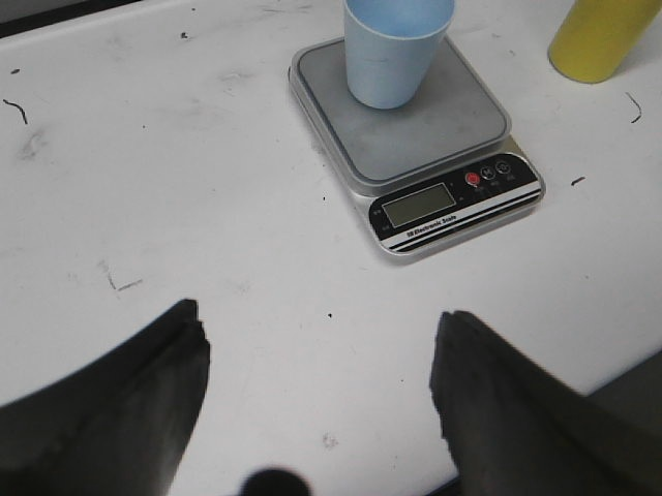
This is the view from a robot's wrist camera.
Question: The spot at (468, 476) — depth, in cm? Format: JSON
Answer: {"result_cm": 9.9}

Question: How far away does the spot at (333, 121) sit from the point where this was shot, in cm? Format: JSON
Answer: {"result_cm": 39.3}

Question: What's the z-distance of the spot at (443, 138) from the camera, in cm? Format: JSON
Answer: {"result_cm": 39.3}

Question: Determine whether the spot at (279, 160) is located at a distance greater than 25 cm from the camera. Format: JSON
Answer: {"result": true}

